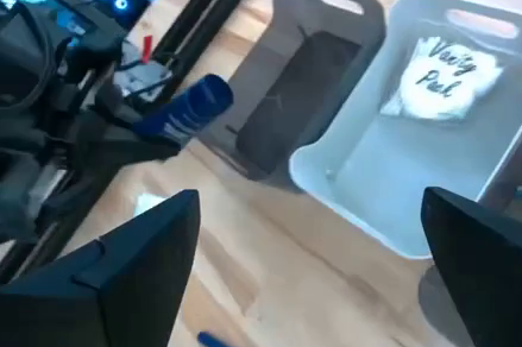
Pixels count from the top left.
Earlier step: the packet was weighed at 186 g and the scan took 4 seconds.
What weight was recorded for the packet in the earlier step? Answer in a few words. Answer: 186 g
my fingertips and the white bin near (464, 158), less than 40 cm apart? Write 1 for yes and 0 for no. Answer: 1
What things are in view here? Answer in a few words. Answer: Bins, labelled packet, blue cylinder, robotic equipment, wooden table
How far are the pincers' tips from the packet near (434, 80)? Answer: Estimated at 26.6 cm.
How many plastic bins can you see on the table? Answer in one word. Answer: Two
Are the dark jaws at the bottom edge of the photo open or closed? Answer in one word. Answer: Open
